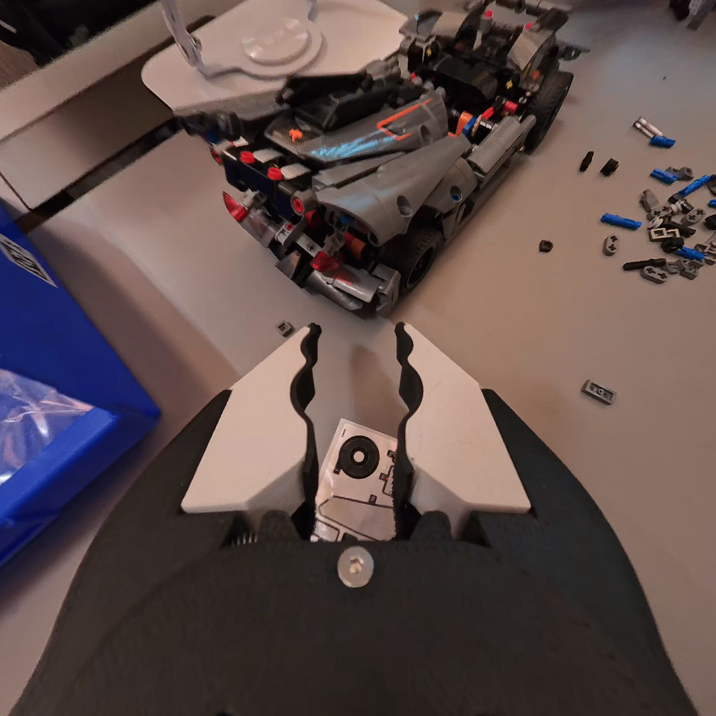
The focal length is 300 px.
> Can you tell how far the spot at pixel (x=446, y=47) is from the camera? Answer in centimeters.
Approximately 20.2 cm
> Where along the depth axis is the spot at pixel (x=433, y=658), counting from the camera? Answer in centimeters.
Approximately 4.0 cm
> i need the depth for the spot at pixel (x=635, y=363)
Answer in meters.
Approximately 0.184 m
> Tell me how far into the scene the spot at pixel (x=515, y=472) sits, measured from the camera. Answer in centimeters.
Approximately 6.8 cm
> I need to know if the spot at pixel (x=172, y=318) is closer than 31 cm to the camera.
Yes
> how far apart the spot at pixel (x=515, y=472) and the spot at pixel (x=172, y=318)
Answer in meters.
Approximately 0.223 m
